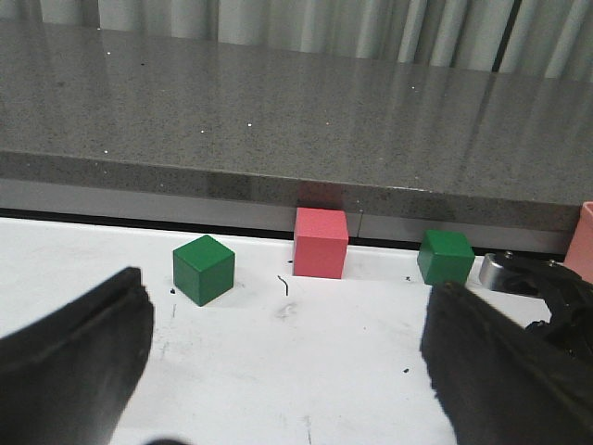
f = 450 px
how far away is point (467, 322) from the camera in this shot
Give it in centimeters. 9.3
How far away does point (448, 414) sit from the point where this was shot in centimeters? 10.1
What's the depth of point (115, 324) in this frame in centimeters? 8.7
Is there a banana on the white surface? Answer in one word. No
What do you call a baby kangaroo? A joey
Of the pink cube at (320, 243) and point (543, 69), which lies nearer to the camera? pink cube at (320, 243)
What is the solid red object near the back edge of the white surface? A red block
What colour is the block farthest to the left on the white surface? The leftmost block is green.
